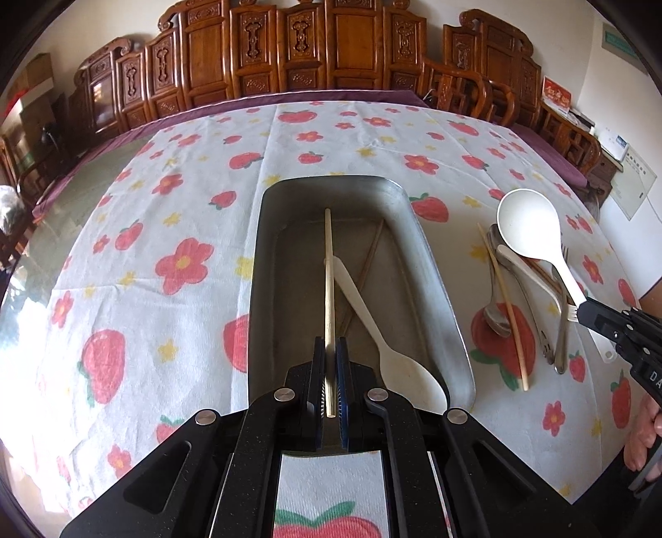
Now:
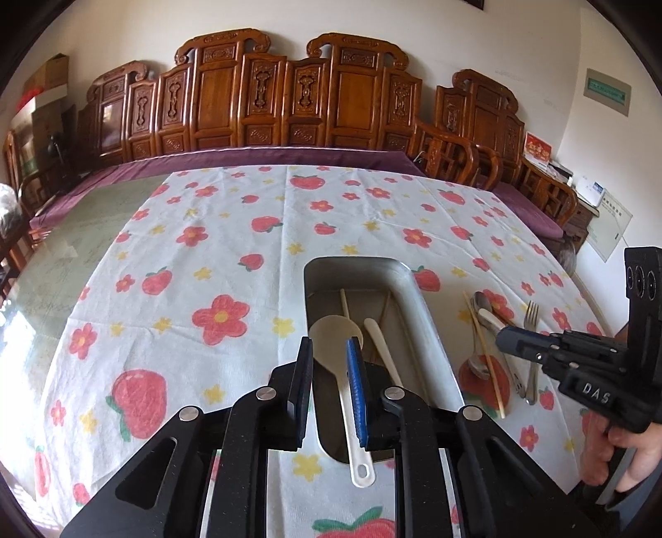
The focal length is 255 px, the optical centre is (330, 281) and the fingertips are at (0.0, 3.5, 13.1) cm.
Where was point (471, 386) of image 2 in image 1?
[487, 343]
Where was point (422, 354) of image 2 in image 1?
[421, 298]
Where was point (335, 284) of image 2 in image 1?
[310, 212]
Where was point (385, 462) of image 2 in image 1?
[362, 453]
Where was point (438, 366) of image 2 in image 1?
[439, 315]
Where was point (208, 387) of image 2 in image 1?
[162, 343]
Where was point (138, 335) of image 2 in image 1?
[106, 294]
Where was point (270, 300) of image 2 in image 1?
[236, 238]
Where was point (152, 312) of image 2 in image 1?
[121, 267]
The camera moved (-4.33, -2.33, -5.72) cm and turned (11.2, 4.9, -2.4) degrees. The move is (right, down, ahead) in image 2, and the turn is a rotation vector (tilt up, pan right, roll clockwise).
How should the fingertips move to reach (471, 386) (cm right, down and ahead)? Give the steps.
Match in image 1: (487, 343)
Lens distortion: too large to triangulate
Estimated depth ≈ 23.7 cm
Right of the camera ≈ 15.8 cm
Down from the camera ≈ 11.7 cm
Offset = (right, down, depth) - fingertips = (15.8, 11.7, 23.7) - (0.0, 3.5, 13.1) = (15.8, 8.2, 10.6) cm
Between the fingers? no
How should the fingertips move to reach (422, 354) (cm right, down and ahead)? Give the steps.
Match in image 1: (421, 298)
Lens distortion: too large to triangulate
Estimated depth ≈ 24.6 cm
Right of the camera ≈ 9.6 cm
Down from the camera ≈ 7.6 cm
Offset = (right, down, depth) - fingertips = (9.6, 7.6, 24.6) - (0.0, 3.5, 13.1) = (9.6, 4.1, 11.5) cm
Between the fingers? no
